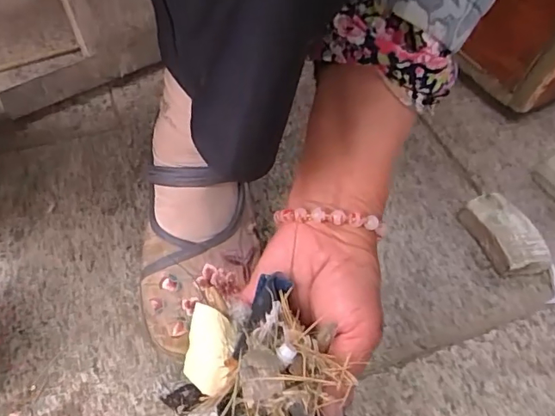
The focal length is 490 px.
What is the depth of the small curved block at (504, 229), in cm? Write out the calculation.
Edge pixels: (476, 196), (534, 274)
Physical size ≈ 8.7 cm
Size in pixels = √((534 − 476)² + (274 − 196)²) = 97 px
Distance from the camera = focal length × physical size ÷ size in pixels = 490 × 8.7 ÷ 97 = 43.9 cm
